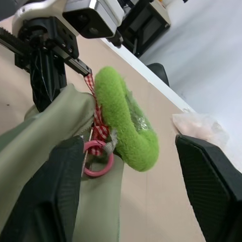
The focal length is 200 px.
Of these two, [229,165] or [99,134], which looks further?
[99,134]

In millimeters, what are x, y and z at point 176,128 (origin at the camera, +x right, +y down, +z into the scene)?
(179, 24, 648)

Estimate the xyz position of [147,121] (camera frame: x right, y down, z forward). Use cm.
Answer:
(2.0, 0.1, 14.7)

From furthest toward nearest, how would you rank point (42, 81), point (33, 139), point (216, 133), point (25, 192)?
1. point (216, 133)
2. point (42, 81)
3. point (33, 139)
4. point (25, 192)

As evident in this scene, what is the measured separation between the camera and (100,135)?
0.127 m

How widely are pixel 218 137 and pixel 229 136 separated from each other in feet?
0.471

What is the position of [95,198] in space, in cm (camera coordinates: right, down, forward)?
(-1.4, 4.4, 11.1)

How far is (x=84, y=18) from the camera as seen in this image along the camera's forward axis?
177mm

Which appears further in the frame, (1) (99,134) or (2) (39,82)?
(2) (39,82)

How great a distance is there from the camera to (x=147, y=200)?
1.142 ft

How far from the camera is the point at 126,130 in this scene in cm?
12.8

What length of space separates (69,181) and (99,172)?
0.165ft

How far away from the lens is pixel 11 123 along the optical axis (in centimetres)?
25.9

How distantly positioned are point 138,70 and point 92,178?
2.069 ft

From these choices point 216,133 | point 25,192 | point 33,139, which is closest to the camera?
point 25,192

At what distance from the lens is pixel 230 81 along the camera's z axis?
0.891 metres

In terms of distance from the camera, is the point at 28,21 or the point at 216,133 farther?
the point at 216,133

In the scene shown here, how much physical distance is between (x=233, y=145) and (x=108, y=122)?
2.412ft

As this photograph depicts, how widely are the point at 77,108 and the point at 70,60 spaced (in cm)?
9.7

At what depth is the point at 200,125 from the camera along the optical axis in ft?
2.024

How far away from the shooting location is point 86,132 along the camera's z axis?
0.128m

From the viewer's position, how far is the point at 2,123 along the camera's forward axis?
0.819ft

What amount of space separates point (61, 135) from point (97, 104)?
0.032 meters
